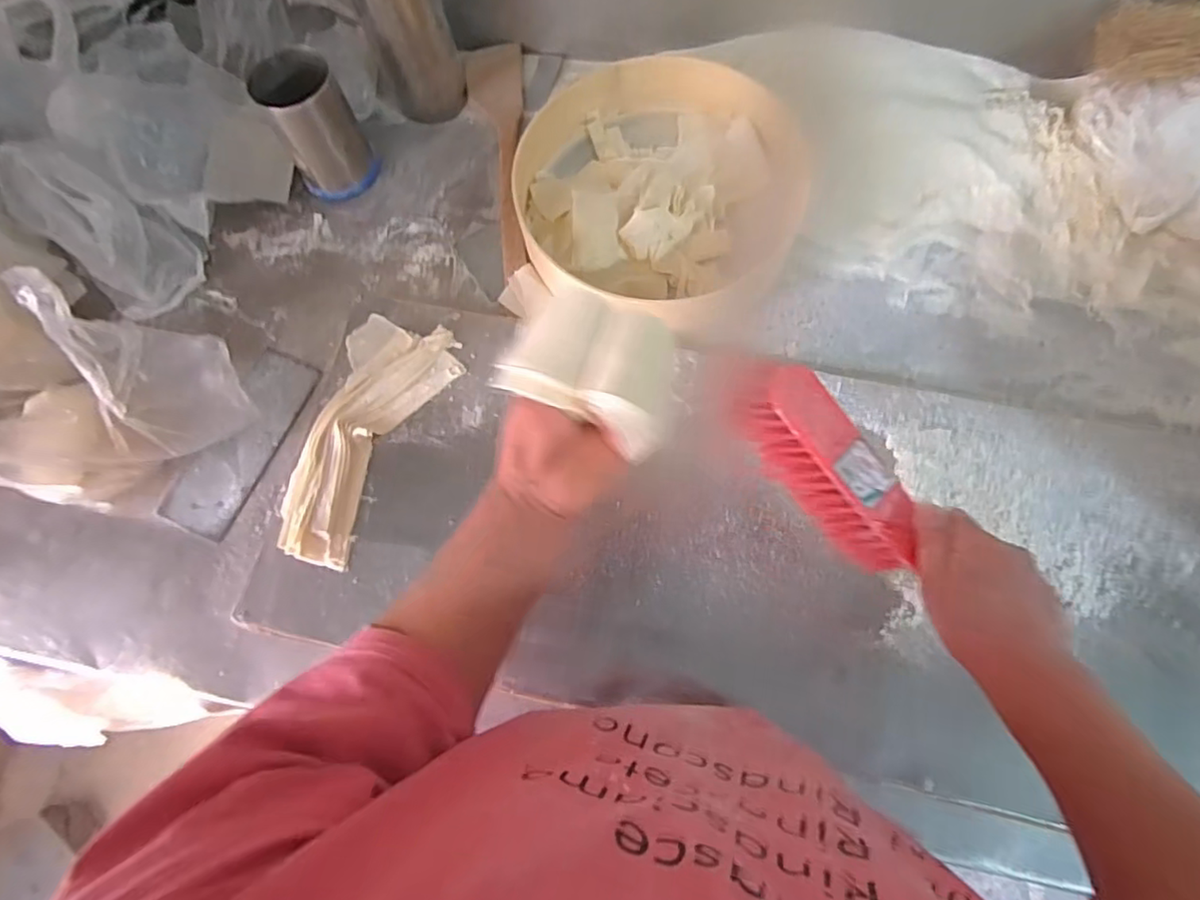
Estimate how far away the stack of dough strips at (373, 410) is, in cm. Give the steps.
Edges: (442, 326), (300, 561)
Physical size ≈ 26.3 cm
Size in the image = sqrt((442 - 300)^2 + (561 - 326)^2) = 275 px
Focal length ≈ 610 px
Distance = focal length * physical size / size in the image = 610 * 26.3 / 275 = 58.3 cm
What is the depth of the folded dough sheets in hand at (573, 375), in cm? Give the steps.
Edges: (520, 325), (671, 410)
Physical size ≈ 10.8 cm
Size in the image = sqrt((671 - 520)^2 + (410 - 325)^2) = 173 px
Distance = focal length * physical size / size in the image = 610 * 10.8 / 173 = 38.1 cm
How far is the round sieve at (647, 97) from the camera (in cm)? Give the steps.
Edges: (511, 194), (810, 194)
Physical size ≈ 31.2 cm
Size in the image = 810 - 511 = 299 px
Distance = focal length * physical size / size in the image = 610 * 31.2 / 299 = 63.7 cm
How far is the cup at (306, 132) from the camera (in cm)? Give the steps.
Edges: (274, 53), (354, 196)
Physical size ≈ 17.5 cm
Size in the image = sqrt((354 - 274)^2 + (196 - 53)^2) = 164 px
Distance = focal length * physical size / size in the image = 610 * 17.5 / 164 = 65.1 cm
